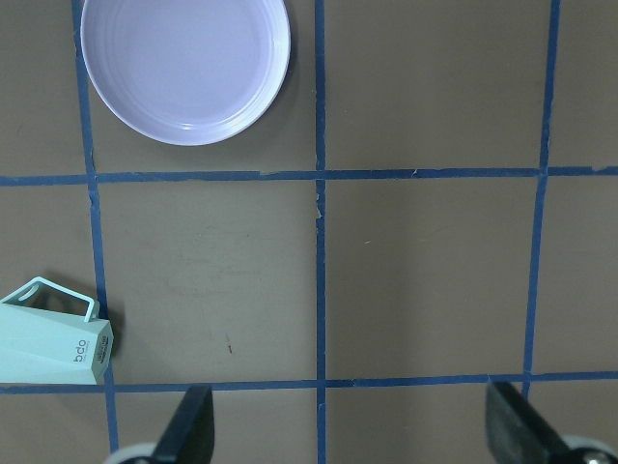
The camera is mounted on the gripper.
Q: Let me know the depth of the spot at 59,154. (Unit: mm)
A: ~467 mm
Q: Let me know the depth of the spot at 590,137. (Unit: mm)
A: ~481 mm
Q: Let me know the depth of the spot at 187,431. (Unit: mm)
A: ~119 mm
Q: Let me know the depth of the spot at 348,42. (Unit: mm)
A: ~458 mm
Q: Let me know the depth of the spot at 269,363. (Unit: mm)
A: ~511 mm
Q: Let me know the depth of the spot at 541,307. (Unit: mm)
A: ~511 mm
